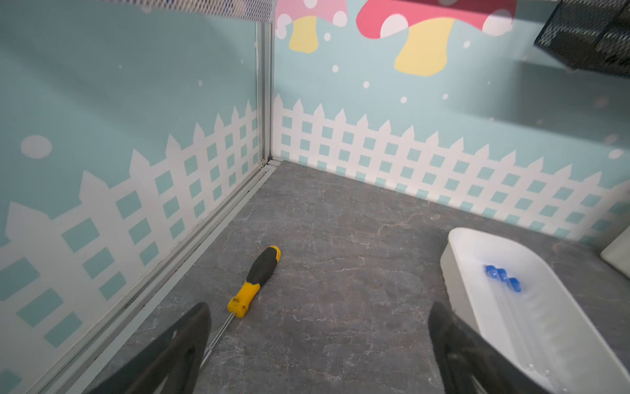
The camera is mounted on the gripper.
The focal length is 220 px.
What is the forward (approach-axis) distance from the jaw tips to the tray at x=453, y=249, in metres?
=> 0.222 metres.
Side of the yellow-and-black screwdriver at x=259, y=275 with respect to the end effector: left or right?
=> Left.
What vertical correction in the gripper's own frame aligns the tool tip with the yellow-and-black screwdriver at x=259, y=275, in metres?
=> Down 0.158 metres.
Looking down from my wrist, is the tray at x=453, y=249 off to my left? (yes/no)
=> No.
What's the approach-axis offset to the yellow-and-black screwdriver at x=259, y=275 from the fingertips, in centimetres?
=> 17.1 centimetres.
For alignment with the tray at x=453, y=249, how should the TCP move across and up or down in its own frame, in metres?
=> Right 0.225 metres, down 0.156 metres.
